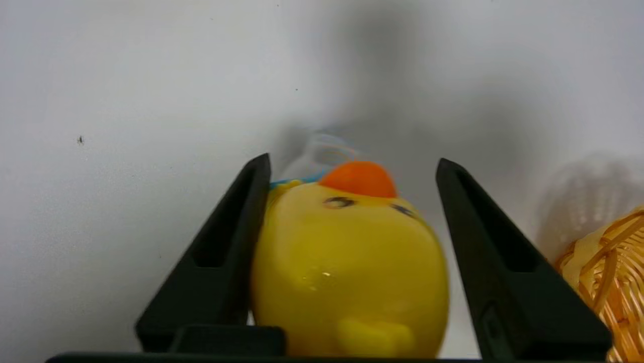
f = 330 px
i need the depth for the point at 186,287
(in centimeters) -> approx. 7.1 cm
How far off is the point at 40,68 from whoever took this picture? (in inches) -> approx. 6.1 in
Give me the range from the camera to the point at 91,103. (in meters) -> approx. 0.159 m
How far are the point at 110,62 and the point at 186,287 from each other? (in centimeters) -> approx. 14.3 cm
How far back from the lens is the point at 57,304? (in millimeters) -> approx. 160 mm
